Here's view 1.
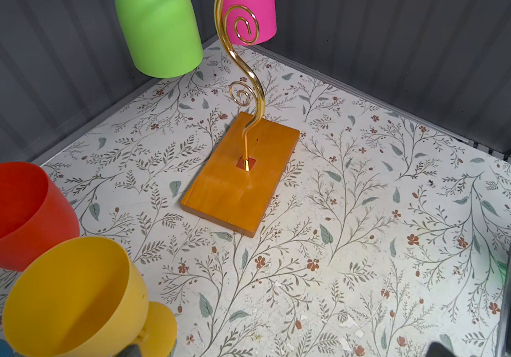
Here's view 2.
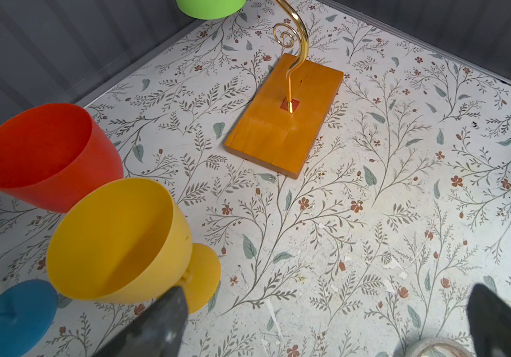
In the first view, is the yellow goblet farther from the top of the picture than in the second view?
yes
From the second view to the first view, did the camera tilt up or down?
up
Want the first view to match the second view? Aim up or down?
down
